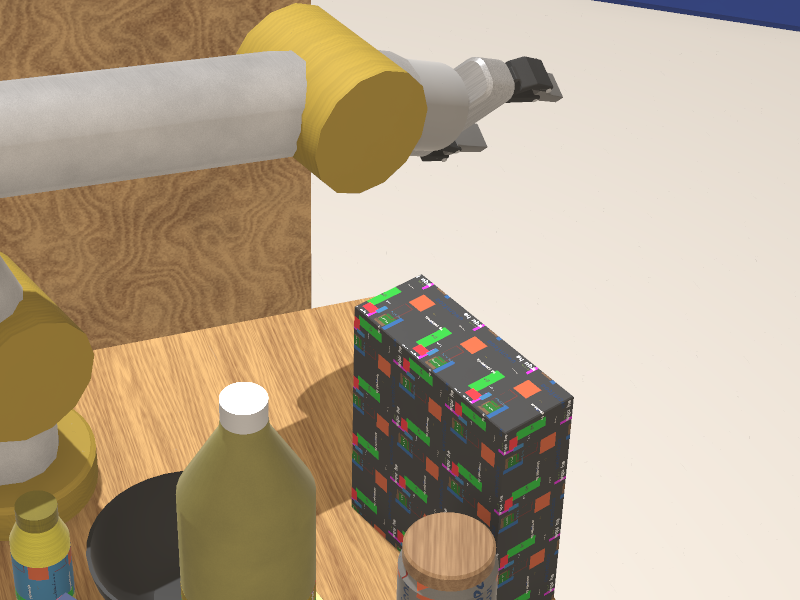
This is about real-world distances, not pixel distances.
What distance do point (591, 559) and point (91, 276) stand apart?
2.416ft

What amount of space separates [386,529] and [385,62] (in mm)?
351

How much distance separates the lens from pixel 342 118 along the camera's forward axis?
5.289 feet

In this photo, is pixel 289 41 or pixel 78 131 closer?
pixel 78 131

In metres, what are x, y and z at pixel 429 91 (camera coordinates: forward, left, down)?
(1.722, -0.023, -0.161)

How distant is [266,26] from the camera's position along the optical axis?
1.664 metres

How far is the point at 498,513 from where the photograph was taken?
1544 mm

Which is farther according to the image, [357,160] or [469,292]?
[469,292]

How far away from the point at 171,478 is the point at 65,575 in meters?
0.113

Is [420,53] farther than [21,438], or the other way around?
[420,53]

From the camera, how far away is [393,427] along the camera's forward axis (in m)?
1.617

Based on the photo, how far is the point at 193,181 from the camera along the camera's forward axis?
7.085 feet

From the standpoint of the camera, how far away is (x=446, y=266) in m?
3.005

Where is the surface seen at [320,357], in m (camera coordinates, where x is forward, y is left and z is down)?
(1.856, 0.066, 0.048)

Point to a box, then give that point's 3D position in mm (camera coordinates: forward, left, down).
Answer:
(457, 432), at (1545, -40, 92)

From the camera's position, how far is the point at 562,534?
262.5 centimetres

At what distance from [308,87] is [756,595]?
45.70 inches

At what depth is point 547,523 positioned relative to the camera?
62.64 inches
